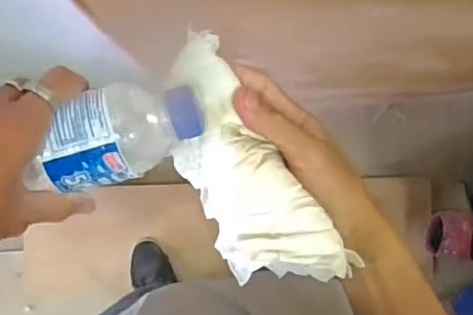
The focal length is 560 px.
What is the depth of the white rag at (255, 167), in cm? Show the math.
Opposite edges: (188, 31), (349, 278)
Physical size: about 18.6 cm
Apparent size = sqrt((349 - 188)^2 + (278 - 31)^2) = 295 px
Depth = focal length * physical size / apparent size = 560 * 18.6 / 295 = 35.3 cm
